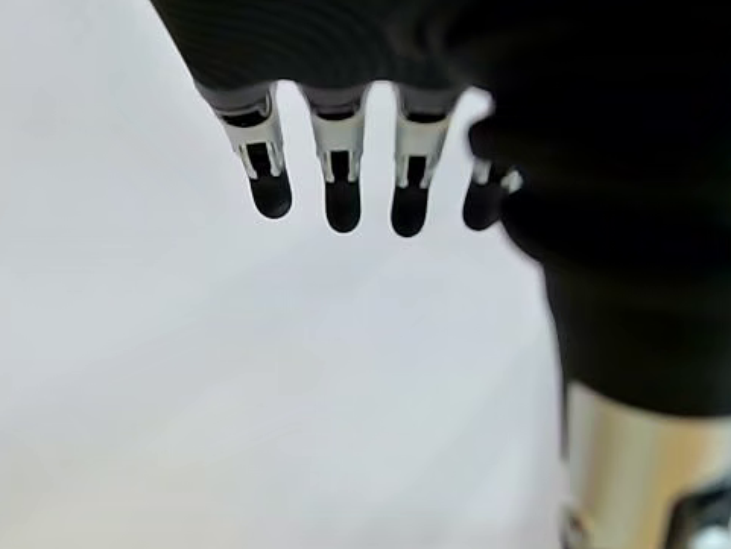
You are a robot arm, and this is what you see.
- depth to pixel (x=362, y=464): 0.156 m.
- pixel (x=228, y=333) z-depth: 0.162 m.
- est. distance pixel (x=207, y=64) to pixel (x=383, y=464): 0.130 m.
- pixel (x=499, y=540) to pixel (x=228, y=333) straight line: 0.119 m.
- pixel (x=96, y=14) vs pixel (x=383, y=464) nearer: Pixel (x=383, y=464).
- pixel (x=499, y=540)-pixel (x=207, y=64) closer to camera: Pixel (x=207, y=64).
